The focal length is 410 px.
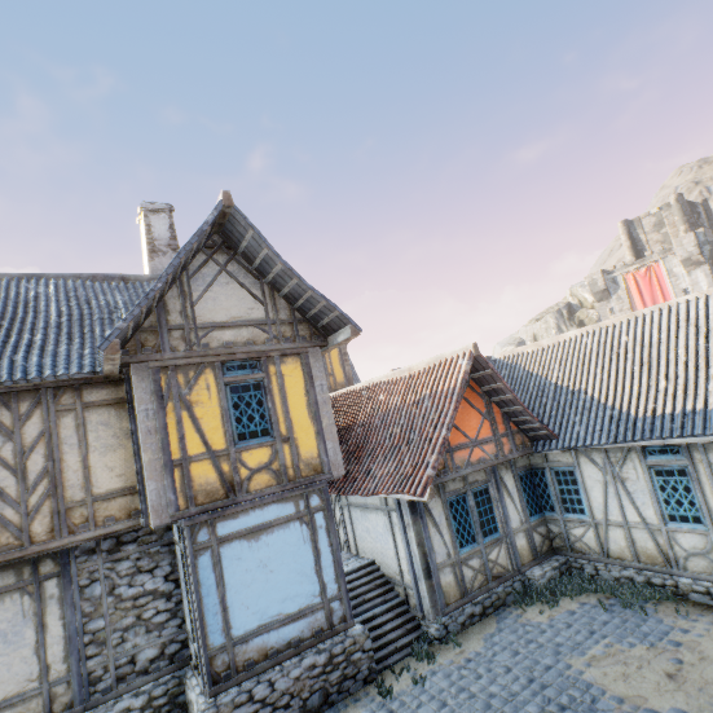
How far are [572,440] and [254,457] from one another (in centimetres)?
796

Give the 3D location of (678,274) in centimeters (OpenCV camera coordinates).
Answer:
(2755, -693, 3717)

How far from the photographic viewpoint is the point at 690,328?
33.1 feet

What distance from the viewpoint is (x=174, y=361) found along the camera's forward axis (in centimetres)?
794

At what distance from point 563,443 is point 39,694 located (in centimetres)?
1218

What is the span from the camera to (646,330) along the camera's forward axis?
10991mm

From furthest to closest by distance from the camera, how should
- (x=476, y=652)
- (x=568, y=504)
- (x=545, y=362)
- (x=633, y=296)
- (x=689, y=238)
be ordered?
(x=633, y=296)
(x=689, y=238)
(x=545, y=362)
(x=568, y=504)
(x=476, y=652)

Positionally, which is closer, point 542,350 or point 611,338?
point 611,338

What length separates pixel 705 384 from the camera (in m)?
9.06

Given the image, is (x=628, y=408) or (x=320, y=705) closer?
(x=320, y=705)

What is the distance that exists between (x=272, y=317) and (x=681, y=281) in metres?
41.0

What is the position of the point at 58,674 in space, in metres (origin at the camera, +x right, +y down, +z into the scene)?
(-5.35, 5.72, 7.04)

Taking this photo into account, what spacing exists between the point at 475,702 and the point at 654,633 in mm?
3869

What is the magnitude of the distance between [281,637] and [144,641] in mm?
2750

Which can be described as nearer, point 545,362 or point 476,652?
point 476,652

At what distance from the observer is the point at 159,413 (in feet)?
24.9

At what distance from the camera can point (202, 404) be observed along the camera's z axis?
8.09 meters

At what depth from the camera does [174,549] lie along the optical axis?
8.47 meters

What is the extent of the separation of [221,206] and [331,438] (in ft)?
17.7

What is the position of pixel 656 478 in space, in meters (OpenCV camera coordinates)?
(6.71, 2.75, 9.58)

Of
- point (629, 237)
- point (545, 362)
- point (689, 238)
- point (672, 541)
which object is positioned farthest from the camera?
point (629, 237)

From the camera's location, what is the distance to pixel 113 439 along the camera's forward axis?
7.88 meters

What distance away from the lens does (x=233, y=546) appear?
767cm
